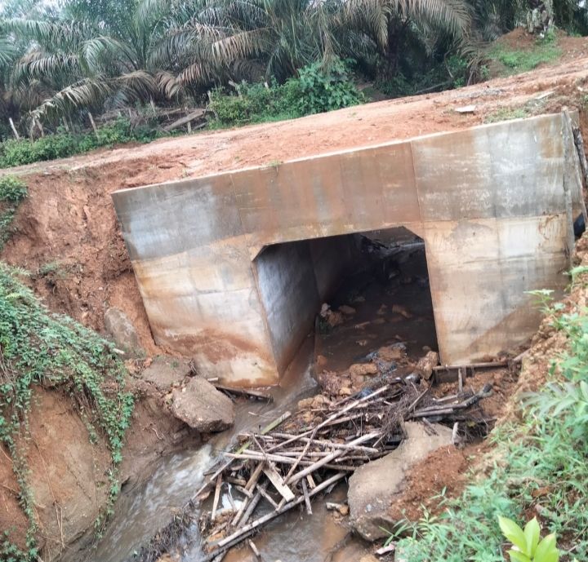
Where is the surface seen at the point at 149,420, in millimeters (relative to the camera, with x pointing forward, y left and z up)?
(8773, 2540, -2461)

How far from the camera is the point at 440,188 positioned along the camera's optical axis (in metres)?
7.79

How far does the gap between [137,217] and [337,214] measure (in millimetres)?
3926

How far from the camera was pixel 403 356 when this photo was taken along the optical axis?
966 centimetres

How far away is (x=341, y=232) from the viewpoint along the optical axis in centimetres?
846

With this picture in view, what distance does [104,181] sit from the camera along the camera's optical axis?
10812 millimetres

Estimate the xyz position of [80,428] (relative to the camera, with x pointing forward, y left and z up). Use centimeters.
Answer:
(779, 334, -231)

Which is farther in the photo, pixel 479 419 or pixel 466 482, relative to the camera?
pixel 479 419

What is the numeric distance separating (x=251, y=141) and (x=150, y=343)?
4853 millimetres

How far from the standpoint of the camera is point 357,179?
8180 mm

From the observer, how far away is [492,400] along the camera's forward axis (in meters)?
7.40

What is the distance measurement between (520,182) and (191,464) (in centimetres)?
693

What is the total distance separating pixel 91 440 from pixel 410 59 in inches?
605

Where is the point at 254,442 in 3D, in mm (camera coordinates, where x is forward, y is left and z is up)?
(7828, 623, -2542)

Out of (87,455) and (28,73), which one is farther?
(28,73)

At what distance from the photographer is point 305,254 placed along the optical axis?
1231 cm

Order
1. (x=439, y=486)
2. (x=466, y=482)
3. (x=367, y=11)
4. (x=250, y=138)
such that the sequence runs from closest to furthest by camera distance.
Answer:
1. (x=466, y=482)
2. (x=439, y=486)
3. (x=250, y=138)
4. (x=367, y=11)

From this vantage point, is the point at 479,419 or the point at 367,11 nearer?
the point at 479,419

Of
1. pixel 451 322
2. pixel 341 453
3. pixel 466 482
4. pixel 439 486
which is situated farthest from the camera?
pixel 451 322

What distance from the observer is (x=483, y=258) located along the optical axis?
788 cm

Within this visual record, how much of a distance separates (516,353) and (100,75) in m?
13.9

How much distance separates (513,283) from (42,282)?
27.9 feet

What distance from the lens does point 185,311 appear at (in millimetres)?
9859
